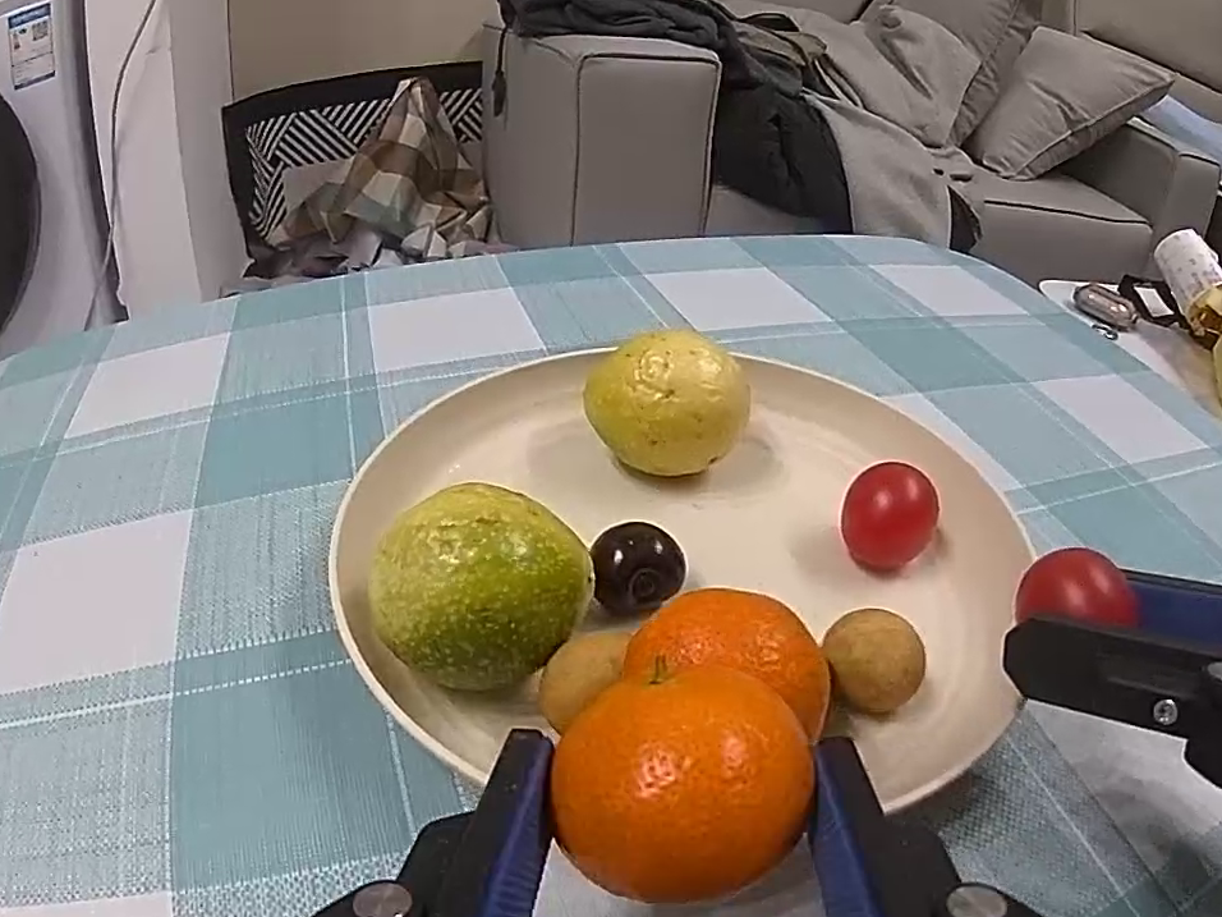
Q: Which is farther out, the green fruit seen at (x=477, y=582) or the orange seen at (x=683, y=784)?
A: the green fruit
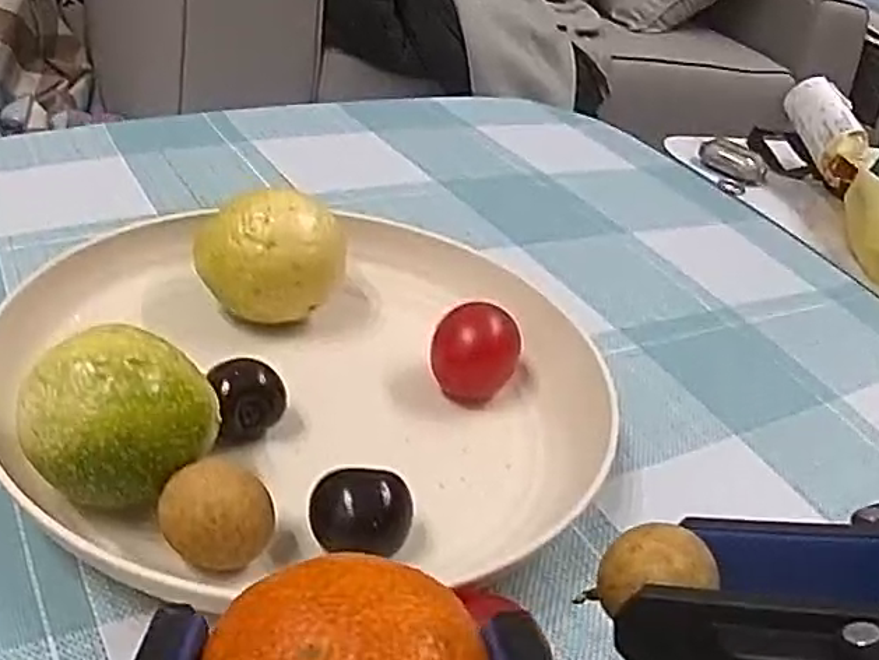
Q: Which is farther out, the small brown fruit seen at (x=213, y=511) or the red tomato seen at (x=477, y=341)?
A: the red tomato
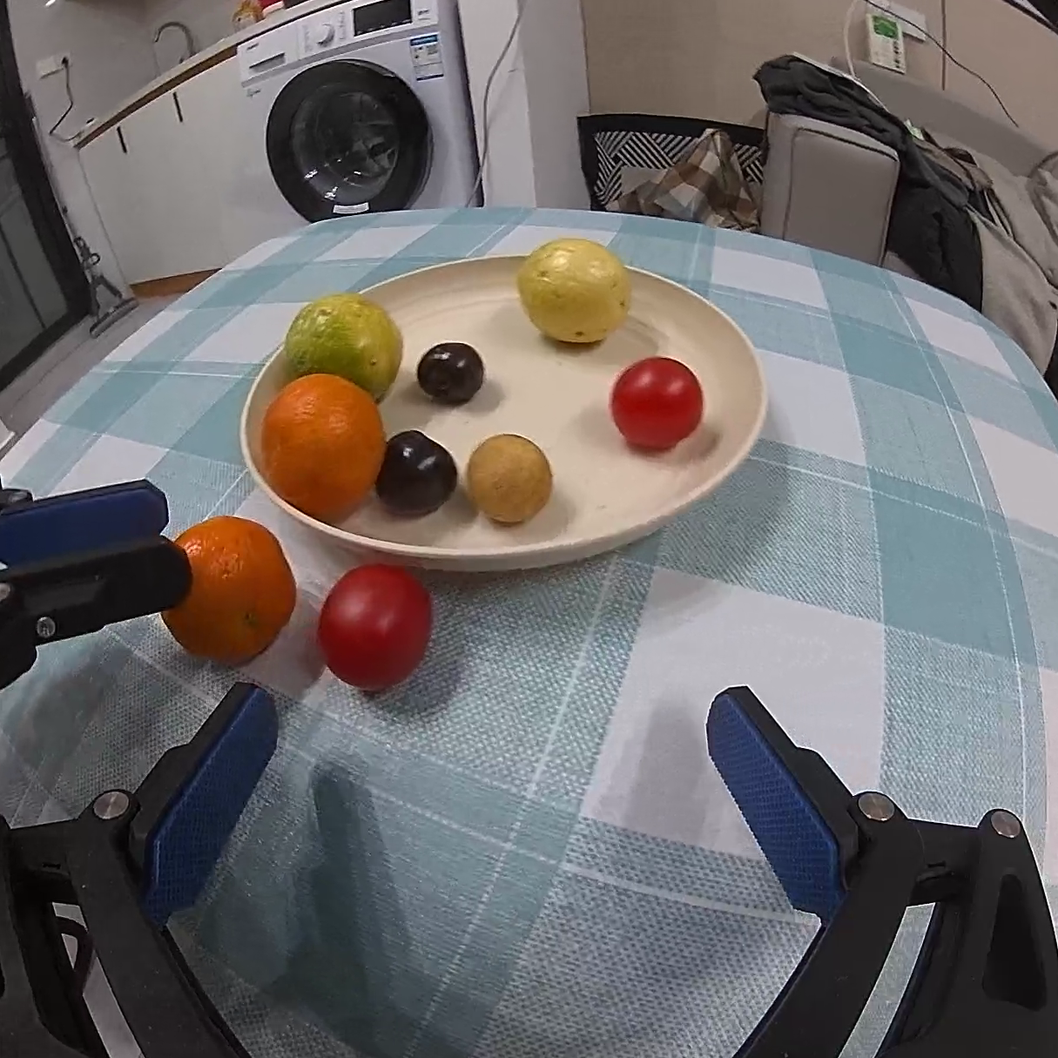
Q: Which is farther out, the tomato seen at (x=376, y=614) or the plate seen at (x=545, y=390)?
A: the plate
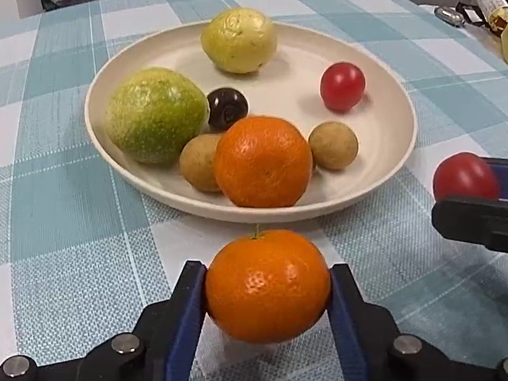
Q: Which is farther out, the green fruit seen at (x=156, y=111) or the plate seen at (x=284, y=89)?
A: the plate
